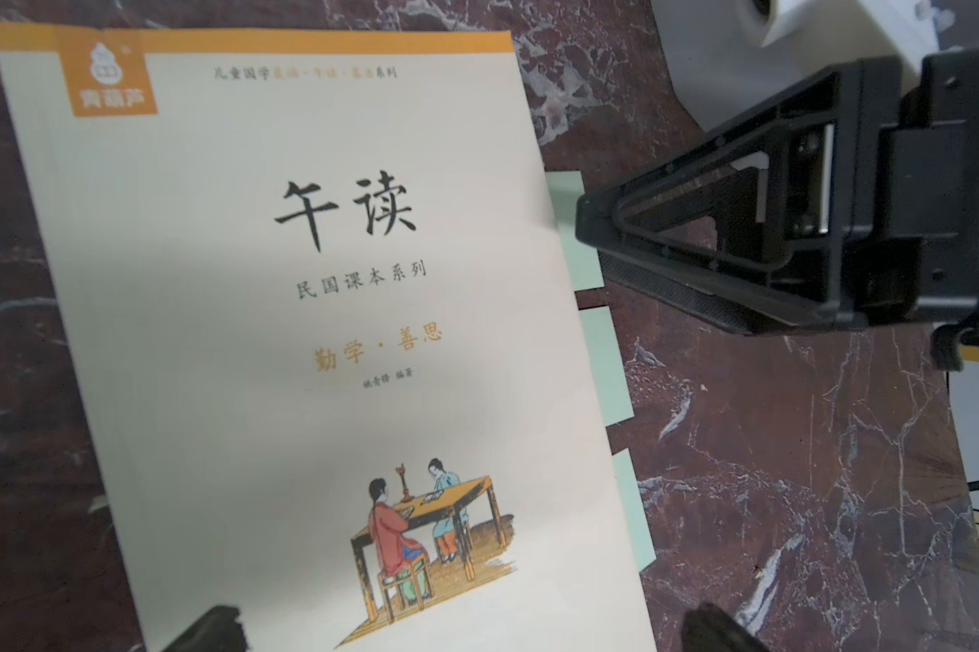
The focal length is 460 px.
Based on the image, should the gripper go left or right to retreat from the book at [293, 199]?
A. right
B. left
=> A
Looking at the picture, are the fingertips to the right or to the left of the pale green paper sticky note at [566, 182]?
A. left
B. right
=> A
